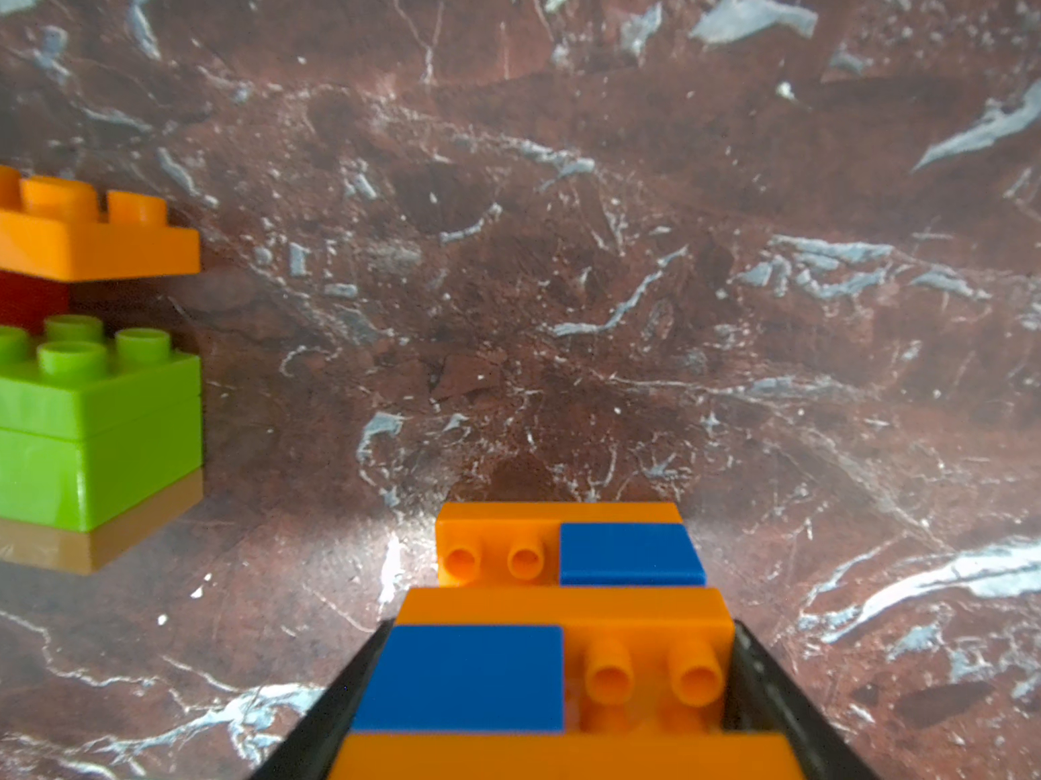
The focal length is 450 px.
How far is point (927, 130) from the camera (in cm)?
10.1
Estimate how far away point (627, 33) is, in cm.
9.7
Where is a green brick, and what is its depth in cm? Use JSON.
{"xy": [66, 392], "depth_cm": 8.5}
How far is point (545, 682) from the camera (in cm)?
7.3
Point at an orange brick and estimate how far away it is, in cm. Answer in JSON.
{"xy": [495, 540], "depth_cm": 11.6}
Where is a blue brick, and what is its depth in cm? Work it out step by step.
Position in the image: (477, 680)
Opposite edges: (370, 678), (564, 680)
Apparent span = √((564 − 370)² + (680 − 678)²) = 194 px
Real span ≈ 3.2 cm
Depth = focal length × real span / apparent span = 450 × 3.2 / 194 = 7.4 cm
